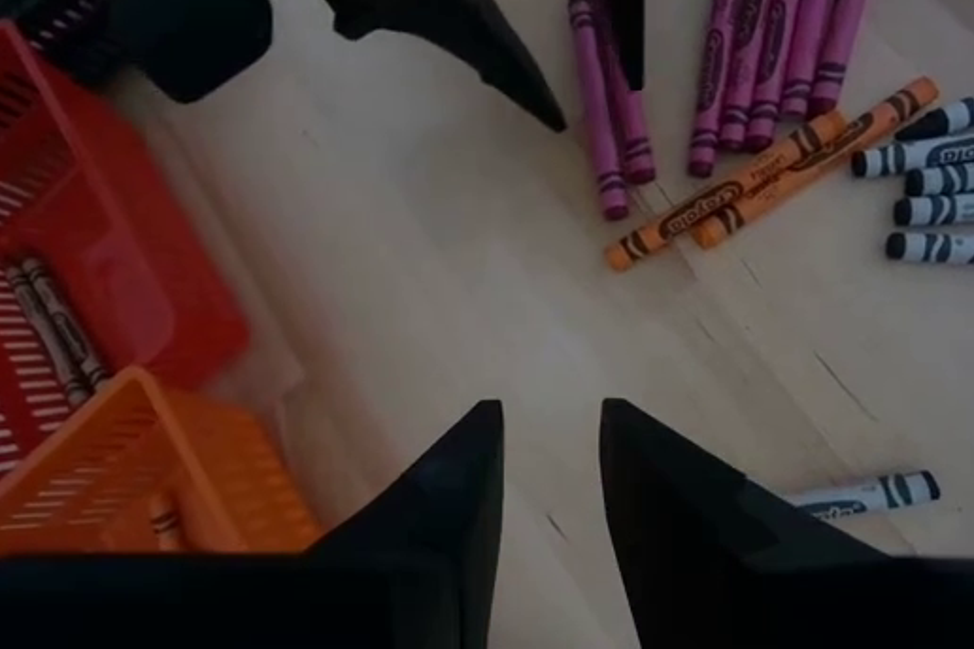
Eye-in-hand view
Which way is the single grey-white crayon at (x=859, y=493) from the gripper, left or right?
I'm going with right.
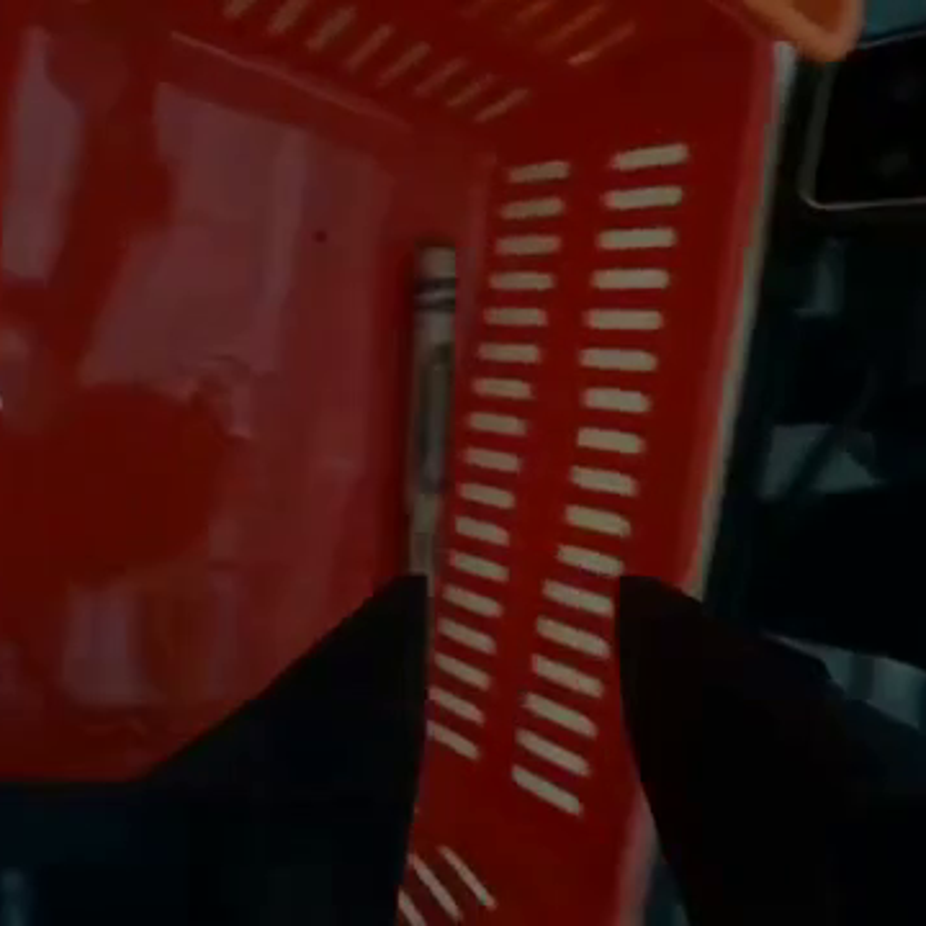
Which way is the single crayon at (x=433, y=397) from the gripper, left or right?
I'm going with left.
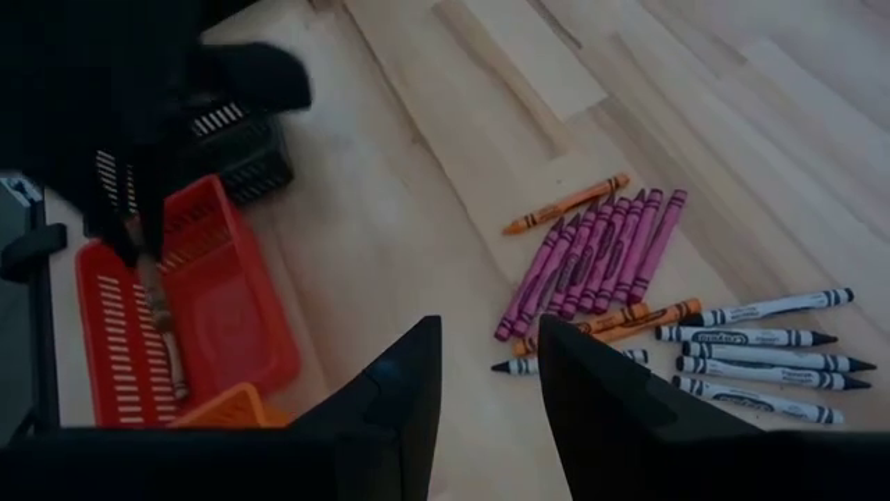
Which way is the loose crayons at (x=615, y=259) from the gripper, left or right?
I'm going with right.
